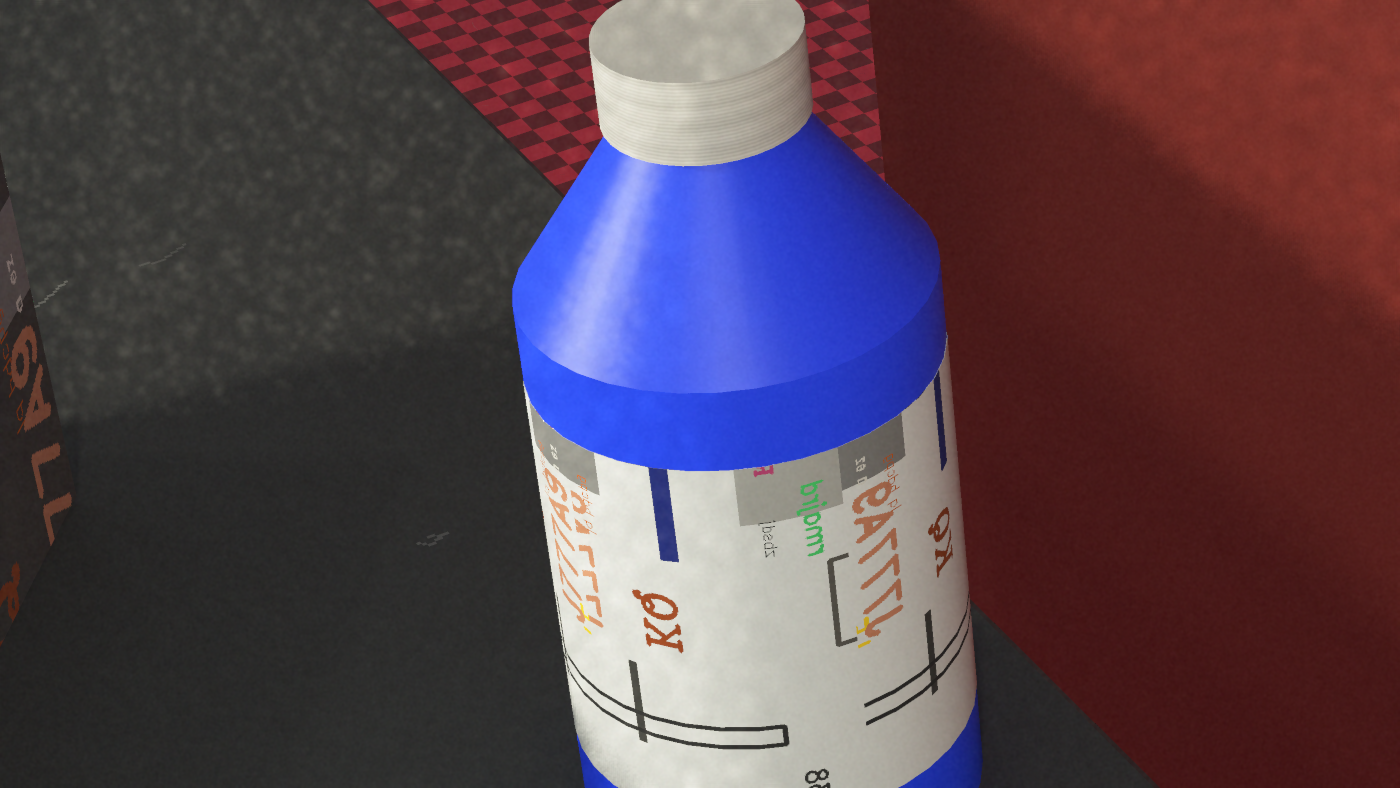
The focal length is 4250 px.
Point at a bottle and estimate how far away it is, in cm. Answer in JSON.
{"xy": [745, 430], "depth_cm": 58.6}
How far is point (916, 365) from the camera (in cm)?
59.7
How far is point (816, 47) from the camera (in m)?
2.81
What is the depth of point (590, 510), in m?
0.60
